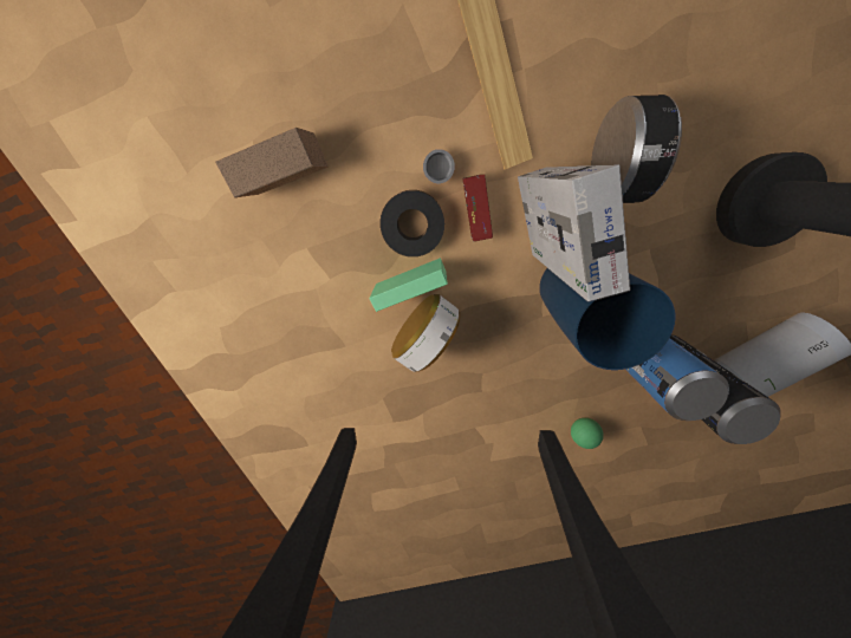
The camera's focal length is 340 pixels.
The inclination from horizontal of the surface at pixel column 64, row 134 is 0 degrees.
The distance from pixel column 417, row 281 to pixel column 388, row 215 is 0.075 metres.
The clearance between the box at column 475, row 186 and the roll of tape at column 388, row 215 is 0.026 metres.
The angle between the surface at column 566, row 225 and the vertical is 0 degrees.
